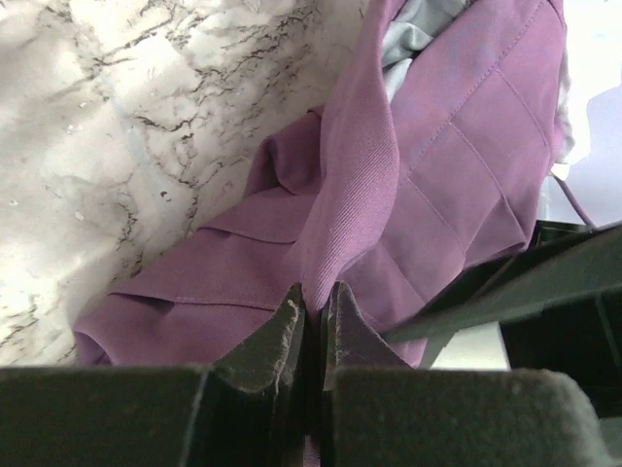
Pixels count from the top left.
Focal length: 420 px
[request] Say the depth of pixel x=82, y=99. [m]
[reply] approx. 0.18 m
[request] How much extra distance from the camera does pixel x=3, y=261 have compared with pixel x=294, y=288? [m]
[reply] approx. 0.04 m
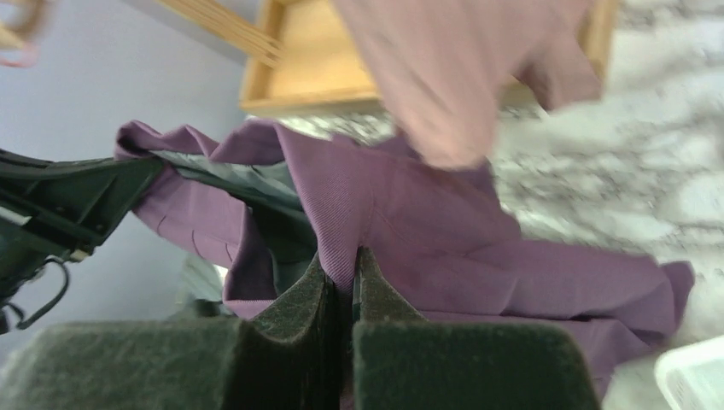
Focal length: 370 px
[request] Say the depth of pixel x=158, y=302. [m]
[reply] approx. 0.78 m
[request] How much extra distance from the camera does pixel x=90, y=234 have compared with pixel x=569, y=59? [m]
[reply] approx. 0.08 m
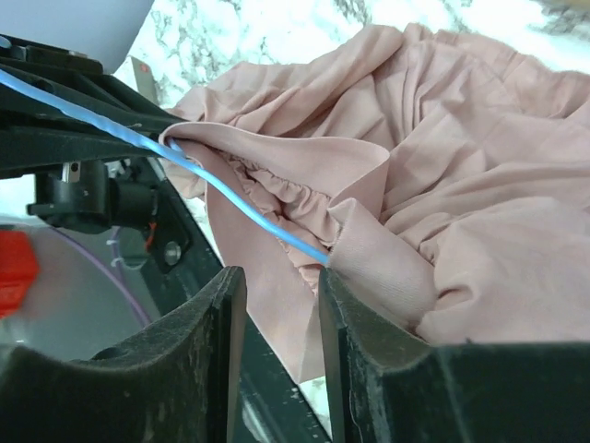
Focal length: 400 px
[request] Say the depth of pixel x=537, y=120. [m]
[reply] approx. 0.27 m
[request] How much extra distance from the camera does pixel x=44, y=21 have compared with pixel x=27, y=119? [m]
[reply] approx. 0.39 m
